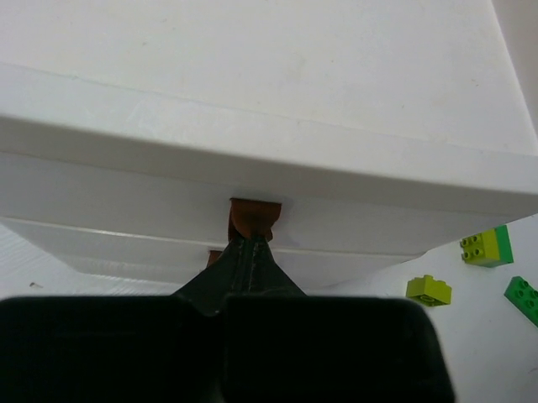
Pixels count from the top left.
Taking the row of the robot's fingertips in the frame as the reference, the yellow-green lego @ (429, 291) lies below it.
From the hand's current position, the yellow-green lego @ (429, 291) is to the right.
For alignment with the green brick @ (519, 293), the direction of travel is right.
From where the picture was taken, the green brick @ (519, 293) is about 39.2 cm away.
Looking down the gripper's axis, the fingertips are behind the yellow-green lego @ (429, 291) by 6.4 cm.
